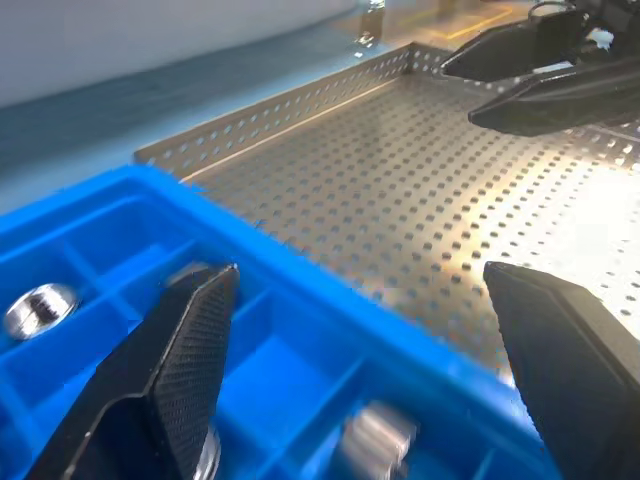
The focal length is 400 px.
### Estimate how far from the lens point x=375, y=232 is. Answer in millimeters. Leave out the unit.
288

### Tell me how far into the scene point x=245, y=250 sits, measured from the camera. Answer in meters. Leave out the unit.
0.193

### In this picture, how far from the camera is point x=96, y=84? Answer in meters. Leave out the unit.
0.491

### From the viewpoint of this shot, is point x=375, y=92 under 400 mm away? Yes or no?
no

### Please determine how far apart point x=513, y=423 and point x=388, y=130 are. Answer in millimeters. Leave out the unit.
339

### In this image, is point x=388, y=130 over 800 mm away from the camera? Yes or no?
no

